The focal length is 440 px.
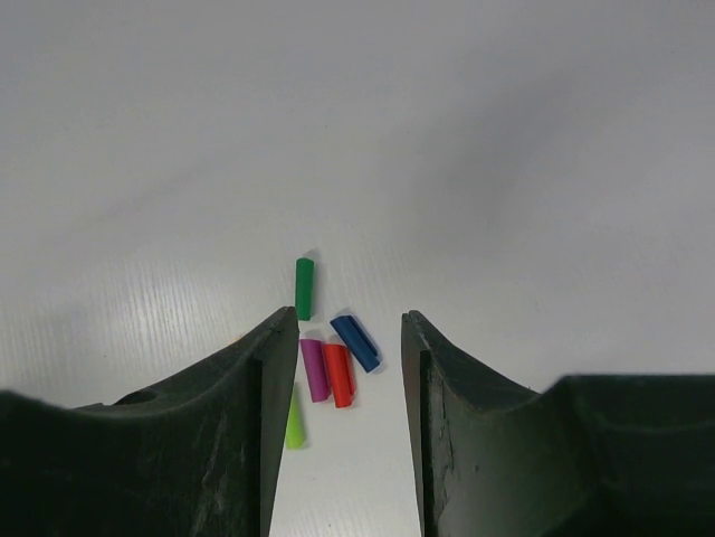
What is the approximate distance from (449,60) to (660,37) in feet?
0.478

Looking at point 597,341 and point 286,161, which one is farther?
point 286,161

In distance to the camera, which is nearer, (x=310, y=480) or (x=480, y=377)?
(x=480, y=377)

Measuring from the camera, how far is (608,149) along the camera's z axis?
0.294 meters

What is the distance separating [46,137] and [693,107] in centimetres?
48.6

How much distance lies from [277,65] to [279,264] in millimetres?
157

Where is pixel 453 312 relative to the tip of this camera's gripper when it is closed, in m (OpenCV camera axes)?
(0.060, 0.014, 0.139)

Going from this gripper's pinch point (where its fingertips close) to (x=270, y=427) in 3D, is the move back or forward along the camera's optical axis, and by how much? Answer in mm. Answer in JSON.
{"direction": "back", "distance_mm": 30}

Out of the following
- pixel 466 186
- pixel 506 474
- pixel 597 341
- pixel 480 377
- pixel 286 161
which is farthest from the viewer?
pixel 286 161

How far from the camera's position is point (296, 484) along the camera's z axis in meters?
0.283

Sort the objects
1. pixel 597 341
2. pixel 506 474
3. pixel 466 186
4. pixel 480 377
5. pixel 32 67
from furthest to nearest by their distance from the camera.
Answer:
pixel 32 67
pixel 466 186
pixel 597 341
pixel 480 377
pixel 506 474

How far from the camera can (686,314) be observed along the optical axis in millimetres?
270

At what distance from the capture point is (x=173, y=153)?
1.106ft

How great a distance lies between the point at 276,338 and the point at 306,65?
0.272 metres

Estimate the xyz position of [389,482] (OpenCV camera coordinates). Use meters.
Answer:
(0.015, 0.137, 0.276)

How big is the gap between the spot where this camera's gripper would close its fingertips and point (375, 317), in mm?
147

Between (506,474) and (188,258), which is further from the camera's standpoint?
(188,258)

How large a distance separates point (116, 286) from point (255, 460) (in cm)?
27.4

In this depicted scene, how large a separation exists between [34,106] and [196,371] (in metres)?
0.396

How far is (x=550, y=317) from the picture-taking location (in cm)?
28.0

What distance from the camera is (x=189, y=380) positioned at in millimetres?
86

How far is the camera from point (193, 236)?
1.059 ft

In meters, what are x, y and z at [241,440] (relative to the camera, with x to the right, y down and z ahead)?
(-0.026, 0.037, 0.093)

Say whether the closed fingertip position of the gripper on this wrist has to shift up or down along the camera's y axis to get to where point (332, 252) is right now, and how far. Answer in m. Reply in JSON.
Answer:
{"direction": "up", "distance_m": 0.026}

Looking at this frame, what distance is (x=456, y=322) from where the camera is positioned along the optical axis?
28.7 cm

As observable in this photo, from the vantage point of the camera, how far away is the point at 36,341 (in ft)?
1.066

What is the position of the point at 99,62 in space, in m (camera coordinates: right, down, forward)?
(-0.222, -0.169, 0.362)
